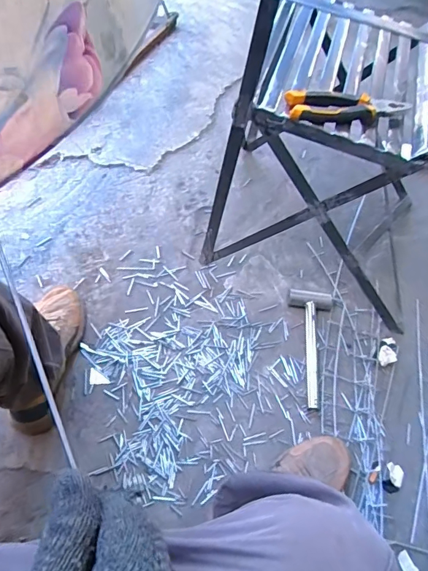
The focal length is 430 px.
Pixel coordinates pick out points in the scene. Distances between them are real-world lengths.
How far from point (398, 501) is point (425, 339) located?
1.157ft

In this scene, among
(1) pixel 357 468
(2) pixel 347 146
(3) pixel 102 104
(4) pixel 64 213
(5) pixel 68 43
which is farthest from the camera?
(3) pixel 102 104

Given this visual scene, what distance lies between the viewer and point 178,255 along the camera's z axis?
101.0 cm

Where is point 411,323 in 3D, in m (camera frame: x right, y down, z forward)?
(0.444, 0.085, 0.966)

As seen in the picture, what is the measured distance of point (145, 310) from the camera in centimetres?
92.4

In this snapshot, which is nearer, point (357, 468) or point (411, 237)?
point (357, 468)

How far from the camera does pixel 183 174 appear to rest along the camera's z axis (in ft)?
3.770

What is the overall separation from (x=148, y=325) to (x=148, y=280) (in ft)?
0.363

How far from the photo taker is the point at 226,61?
1.409m

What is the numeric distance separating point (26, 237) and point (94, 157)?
30.8cm

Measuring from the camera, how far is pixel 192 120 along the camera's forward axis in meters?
1.253

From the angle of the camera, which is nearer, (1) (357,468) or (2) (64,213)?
(1) (357,468)

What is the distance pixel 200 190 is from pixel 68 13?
0.478m

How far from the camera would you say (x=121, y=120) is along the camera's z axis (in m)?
1.235

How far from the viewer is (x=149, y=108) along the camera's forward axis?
1.274m

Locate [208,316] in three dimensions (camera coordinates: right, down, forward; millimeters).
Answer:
(-11, 67, 927)

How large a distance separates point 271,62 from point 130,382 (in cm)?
65.5

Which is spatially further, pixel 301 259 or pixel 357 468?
pixel 301 259

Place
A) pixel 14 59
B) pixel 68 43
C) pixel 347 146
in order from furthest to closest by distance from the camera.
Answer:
pixel 68 43, pixel 14 59, pixel 347 146

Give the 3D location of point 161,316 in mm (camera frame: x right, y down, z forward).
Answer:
(-112, 66, 920)

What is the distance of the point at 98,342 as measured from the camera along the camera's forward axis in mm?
877

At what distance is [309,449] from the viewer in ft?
2.502

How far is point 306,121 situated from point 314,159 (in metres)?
0.632
